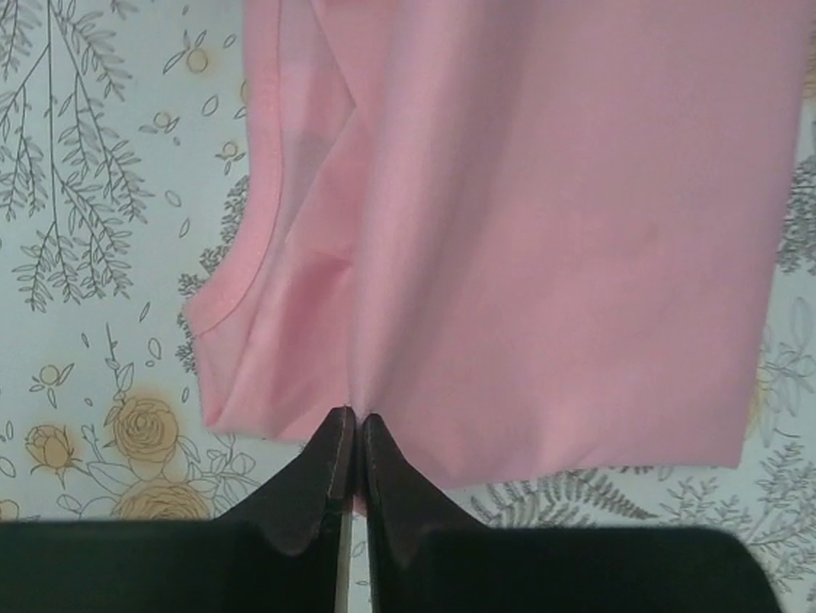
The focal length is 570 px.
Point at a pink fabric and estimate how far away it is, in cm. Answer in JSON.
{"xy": [509, 236], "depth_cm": 19.4}
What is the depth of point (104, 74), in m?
0.22
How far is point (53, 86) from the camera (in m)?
0.22
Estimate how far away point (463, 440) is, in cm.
19.9
